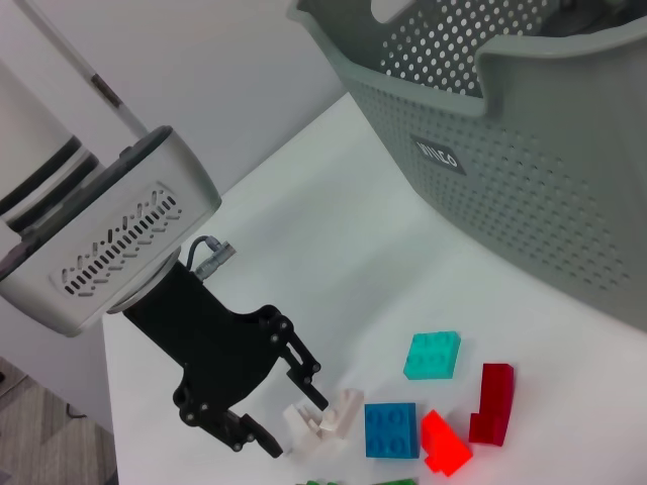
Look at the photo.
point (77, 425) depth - 213 cm
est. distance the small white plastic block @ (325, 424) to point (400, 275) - 13 cm
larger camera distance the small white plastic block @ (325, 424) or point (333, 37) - Point (333, 37)
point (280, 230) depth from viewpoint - 65 cm
